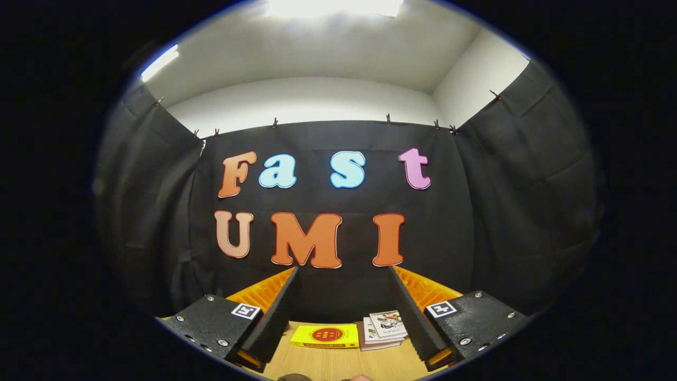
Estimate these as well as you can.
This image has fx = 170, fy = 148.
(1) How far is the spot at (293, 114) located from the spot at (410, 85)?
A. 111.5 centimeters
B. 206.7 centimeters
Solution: B
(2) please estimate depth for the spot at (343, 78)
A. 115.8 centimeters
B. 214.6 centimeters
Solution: B
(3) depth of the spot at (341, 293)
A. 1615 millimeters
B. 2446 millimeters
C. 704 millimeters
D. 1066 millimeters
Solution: C
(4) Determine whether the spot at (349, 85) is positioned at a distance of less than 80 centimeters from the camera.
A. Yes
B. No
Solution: B
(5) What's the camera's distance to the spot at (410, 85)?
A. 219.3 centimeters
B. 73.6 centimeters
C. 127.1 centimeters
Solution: A
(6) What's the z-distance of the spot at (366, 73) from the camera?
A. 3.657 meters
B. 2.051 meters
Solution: B
